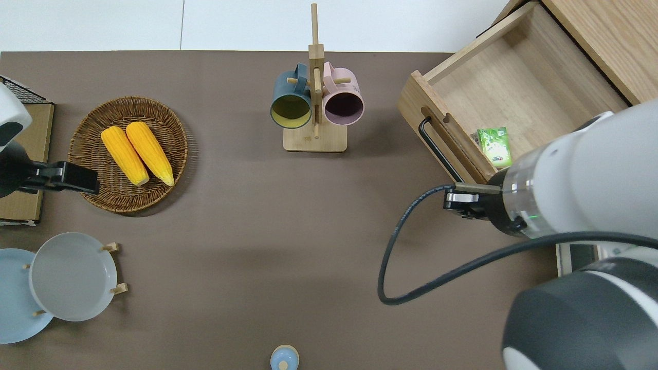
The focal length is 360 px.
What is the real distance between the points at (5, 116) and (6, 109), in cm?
0.8
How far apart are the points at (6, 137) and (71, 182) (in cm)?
9.6
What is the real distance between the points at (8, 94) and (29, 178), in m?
0.111
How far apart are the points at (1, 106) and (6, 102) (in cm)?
0.6
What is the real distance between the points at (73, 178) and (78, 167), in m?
0.016
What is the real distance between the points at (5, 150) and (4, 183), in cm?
3.6
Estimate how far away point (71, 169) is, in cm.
44.2
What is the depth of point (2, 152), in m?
0.382
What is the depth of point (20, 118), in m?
0.355
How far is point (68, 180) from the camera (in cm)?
43.7
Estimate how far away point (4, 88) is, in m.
0.361
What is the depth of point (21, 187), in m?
0.434
